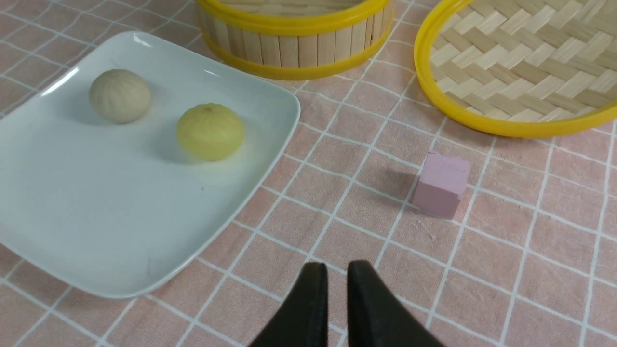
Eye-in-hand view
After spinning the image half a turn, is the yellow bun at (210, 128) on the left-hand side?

no

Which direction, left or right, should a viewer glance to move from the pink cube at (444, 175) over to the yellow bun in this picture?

left

